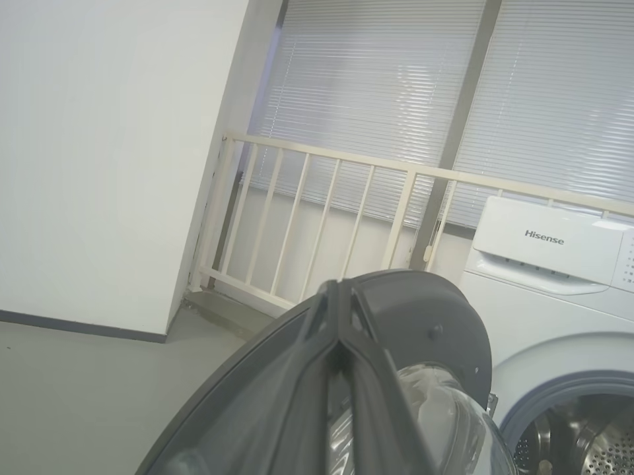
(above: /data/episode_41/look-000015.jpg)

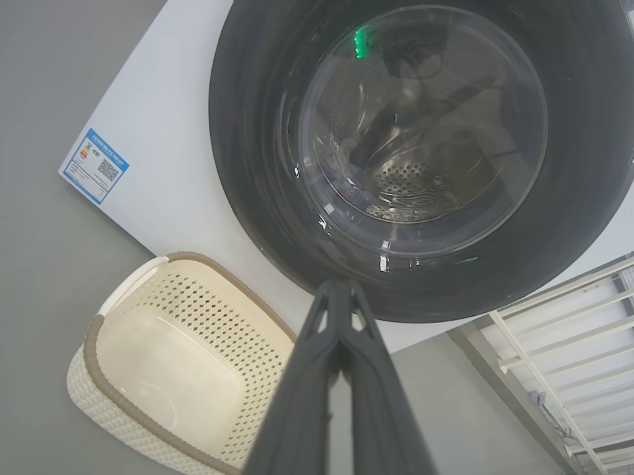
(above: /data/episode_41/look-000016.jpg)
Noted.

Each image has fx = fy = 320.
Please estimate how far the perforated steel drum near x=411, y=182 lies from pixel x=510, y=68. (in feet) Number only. 0.6
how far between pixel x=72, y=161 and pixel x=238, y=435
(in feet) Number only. 1.6
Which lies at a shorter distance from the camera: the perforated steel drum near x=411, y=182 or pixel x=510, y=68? pixel x=510, y=68
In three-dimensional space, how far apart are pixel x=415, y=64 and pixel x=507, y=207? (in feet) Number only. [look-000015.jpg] 4.8
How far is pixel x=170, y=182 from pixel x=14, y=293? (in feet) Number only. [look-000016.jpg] 0.8
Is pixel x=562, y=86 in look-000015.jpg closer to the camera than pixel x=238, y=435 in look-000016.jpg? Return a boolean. False
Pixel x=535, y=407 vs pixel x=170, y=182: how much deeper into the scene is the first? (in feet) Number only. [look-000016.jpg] 3.5
